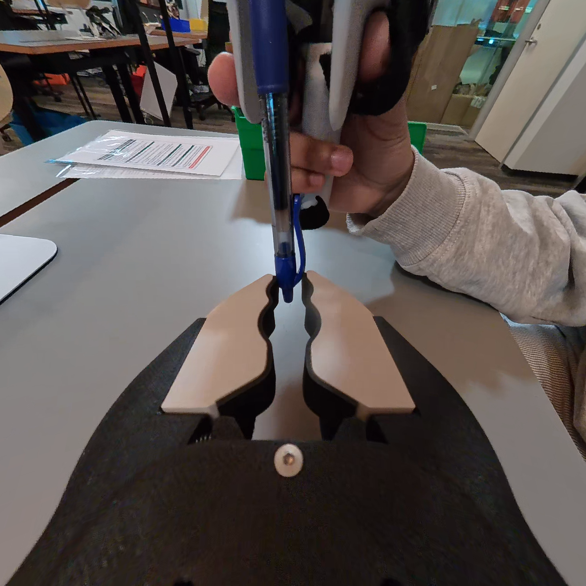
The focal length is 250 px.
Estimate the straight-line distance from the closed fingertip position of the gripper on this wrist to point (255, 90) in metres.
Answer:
0.09

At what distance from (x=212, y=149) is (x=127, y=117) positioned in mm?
2909

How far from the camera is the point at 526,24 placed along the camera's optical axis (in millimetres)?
2455

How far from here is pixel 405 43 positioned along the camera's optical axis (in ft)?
0.33

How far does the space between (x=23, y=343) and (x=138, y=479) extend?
0.804ft

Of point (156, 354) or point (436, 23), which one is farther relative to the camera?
point (436, 23)

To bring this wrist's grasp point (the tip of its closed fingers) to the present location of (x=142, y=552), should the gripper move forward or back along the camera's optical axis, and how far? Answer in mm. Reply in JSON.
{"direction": "back", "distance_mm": 105}

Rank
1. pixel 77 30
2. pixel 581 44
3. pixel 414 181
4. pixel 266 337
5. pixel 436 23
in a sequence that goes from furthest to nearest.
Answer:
pixel 436 23 → pixel 77 30 → pixel 581 44 → pixel 414 181 → pixel 266 337

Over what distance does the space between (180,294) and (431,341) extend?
24.5 centimetres

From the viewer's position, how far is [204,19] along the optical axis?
129.80 inches

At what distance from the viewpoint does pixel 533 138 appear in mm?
2169

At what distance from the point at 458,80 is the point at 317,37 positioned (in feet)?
15.39

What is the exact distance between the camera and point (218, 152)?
501mm

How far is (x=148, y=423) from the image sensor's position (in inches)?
2.37

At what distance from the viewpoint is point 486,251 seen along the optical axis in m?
0.23

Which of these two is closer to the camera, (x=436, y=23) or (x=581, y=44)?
(x=581, y=44)

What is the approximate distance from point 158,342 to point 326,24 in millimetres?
239

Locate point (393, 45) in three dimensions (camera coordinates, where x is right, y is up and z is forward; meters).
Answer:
(0.041, 0.100, 0.099)

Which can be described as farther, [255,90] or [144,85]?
[144,85]

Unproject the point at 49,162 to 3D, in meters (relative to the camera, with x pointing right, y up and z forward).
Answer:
(-0.420, 0.225, 0.423)

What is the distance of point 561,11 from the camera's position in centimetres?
215.4

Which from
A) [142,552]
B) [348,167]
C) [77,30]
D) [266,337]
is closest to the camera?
[142,552]

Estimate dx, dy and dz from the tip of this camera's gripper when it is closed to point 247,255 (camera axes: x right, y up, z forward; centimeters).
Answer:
(-5.3, 3.5, 15.0)

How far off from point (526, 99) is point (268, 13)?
12.258ft

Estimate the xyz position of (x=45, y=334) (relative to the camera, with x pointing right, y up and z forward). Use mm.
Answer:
(-209, -35, 208)

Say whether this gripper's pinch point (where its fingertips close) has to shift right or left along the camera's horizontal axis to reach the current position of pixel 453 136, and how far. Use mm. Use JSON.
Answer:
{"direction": "right", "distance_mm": 2125}

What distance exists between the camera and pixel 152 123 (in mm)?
2807
